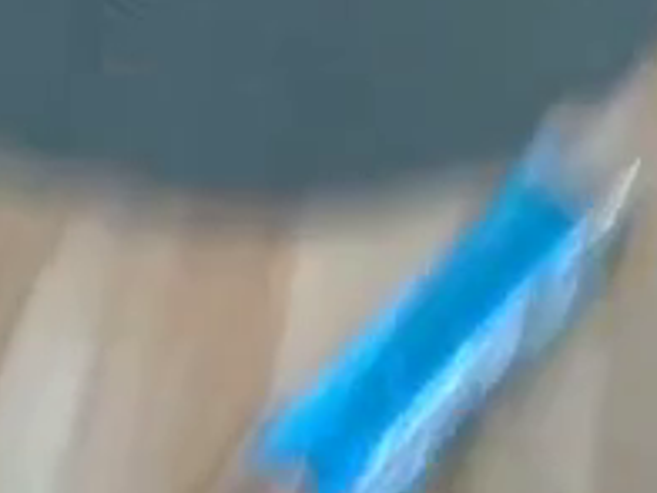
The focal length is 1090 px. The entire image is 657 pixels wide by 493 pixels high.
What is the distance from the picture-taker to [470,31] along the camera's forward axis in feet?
1.004

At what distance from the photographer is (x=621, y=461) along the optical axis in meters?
0.287

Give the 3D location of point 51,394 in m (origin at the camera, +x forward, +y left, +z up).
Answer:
(0.236, 0.062, -0.033)

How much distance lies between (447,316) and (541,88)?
0.081m

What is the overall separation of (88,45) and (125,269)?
0.182 ft

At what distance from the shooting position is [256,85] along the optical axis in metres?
0.276

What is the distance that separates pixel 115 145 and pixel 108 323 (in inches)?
1.69

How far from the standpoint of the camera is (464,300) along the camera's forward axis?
267 millimetres

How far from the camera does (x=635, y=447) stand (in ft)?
0.949

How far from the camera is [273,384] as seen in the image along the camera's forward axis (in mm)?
256

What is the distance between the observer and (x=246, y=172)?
0.269 metres

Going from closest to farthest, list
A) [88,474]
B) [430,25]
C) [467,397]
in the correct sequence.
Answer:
[88,474] < [467,397] < [430,25]

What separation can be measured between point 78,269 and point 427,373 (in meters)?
0.085

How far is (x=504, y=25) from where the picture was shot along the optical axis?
0.311 m

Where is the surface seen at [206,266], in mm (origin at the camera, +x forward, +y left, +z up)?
(258, 29, -5)

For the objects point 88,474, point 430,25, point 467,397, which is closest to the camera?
point 88,474

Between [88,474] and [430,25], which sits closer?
[88,474]

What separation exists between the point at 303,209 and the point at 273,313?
2.8 centimetres

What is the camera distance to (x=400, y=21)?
0.979 ft

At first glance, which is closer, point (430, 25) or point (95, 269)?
point (95, 269)

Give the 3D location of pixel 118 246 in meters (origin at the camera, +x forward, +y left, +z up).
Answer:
(0.252, 0.049, 0.000)
